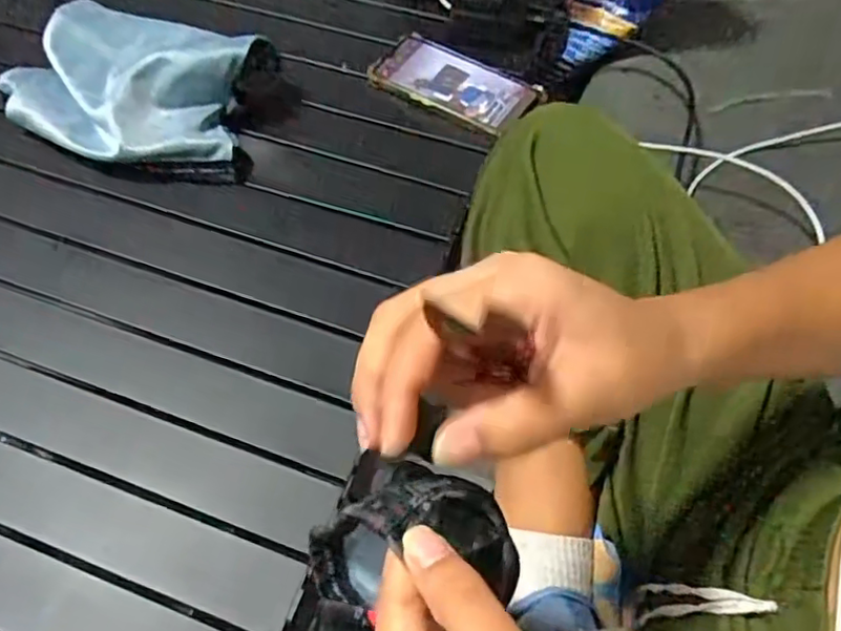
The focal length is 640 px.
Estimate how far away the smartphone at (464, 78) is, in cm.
63.5
